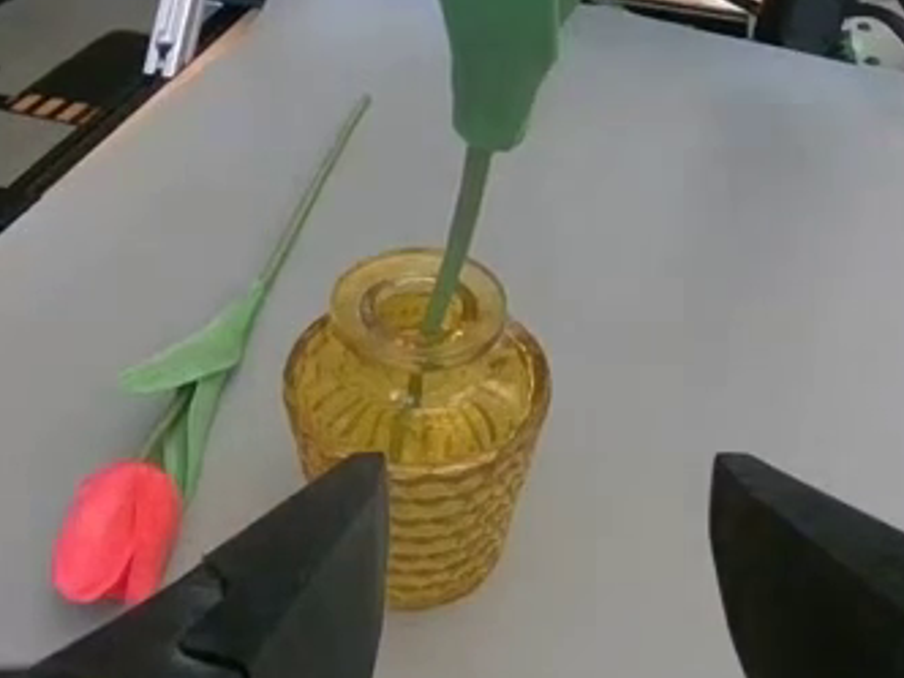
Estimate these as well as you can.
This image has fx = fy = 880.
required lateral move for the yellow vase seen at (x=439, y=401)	left
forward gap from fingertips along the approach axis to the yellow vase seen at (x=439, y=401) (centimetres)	10
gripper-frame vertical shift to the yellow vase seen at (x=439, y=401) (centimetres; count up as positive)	-4
